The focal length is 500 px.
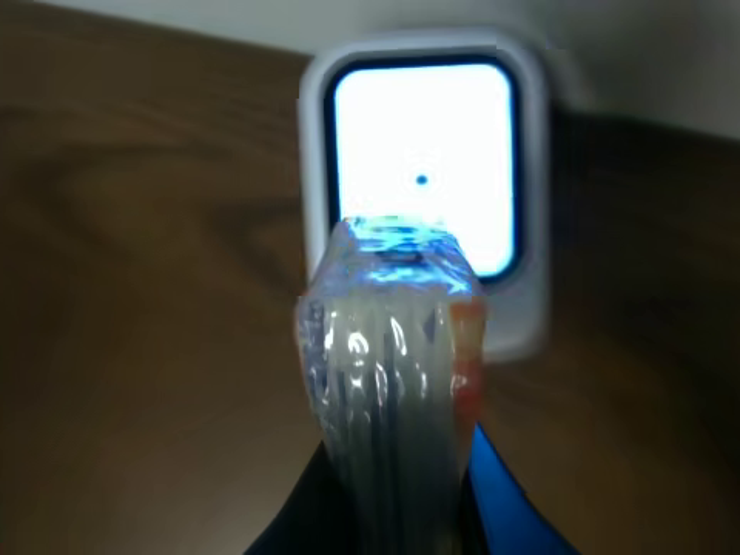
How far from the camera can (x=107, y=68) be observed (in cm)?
29.4

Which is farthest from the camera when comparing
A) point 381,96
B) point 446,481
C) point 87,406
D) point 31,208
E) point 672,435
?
point 31,208

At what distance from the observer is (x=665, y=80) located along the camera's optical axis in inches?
10.20

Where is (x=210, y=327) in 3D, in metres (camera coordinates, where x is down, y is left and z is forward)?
(0.025, 0.080, 0.257)

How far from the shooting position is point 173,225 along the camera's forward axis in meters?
0.27

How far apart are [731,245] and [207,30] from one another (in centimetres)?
30.9

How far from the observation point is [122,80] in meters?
0.29

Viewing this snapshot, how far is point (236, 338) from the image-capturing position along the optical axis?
0.836 ft

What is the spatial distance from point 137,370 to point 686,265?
0.28 metres

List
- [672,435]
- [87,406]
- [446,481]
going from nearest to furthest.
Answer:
[446,481] → [672,435] → [87,406]

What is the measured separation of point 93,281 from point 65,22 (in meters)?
0.16

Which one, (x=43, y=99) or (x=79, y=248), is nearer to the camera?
(x=79, y=248)

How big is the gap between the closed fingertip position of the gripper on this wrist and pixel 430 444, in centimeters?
3.5

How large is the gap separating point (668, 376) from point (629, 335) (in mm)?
26

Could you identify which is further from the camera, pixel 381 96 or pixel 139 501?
pixel 139 501

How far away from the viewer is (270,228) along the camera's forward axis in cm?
26.5

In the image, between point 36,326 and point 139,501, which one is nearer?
point 139,501

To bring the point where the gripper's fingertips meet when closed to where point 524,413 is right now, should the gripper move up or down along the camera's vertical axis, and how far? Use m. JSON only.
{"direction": "down", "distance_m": 0.030}

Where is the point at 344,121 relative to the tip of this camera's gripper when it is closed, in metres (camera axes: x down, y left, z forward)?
(-0.092, 0.013, 0.090)

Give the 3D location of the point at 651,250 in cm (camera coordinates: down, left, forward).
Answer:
(-1.4, -14.2, 24.4)

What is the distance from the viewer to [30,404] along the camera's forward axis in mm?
257

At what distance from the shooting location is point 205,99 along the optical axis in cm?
28.4

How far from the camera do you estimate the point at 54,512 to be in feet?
0.80

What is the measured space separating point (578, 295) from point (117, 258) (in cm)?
23.9

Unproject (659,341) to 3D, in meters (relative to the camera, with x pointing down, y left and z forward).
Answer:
(0.031, -0.140, 0.235)

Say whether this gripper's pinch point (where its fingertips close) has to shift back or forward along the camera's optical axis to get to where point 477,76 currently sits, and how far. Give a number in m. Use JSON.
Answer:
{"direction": "forward", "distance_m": 0.086}
